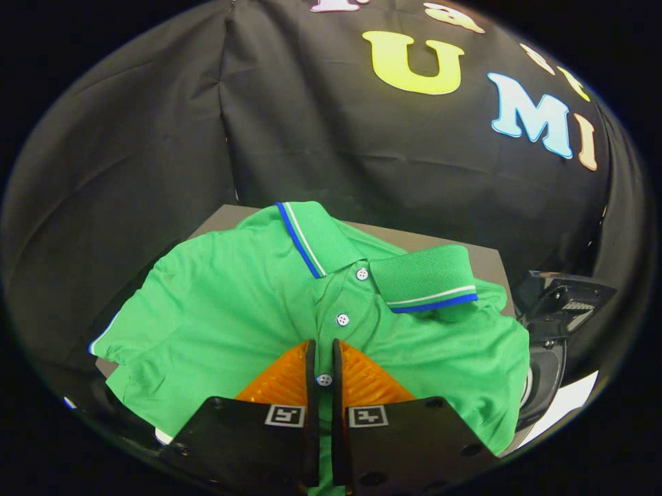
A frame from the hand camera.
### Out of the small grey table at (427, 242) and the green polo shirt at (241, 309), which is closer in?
green polo shirt

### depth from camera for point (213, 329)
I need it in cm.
14.8

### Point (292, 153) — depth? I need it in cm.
68.0

